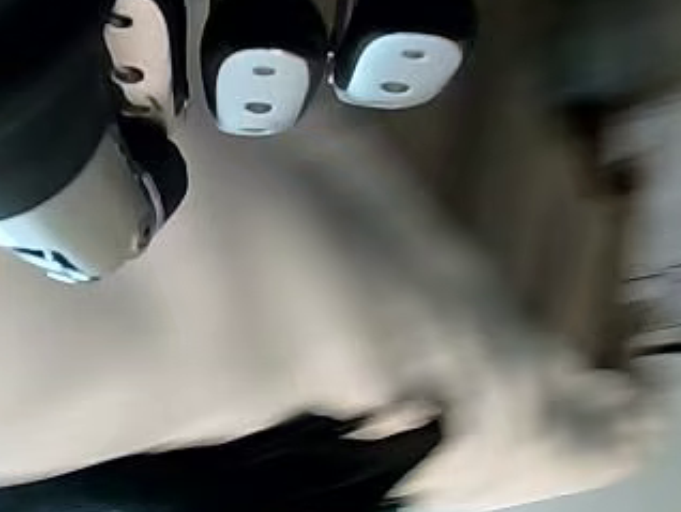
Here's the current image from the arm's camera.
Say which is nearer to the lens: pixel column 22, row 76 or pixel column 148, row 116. pixel column 22, row 76
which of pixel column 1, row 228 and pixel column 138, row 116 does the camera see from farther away pixel column 138, row 116
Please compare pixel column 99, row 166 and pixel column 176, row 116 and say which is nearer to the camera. pixel column 99, row 166
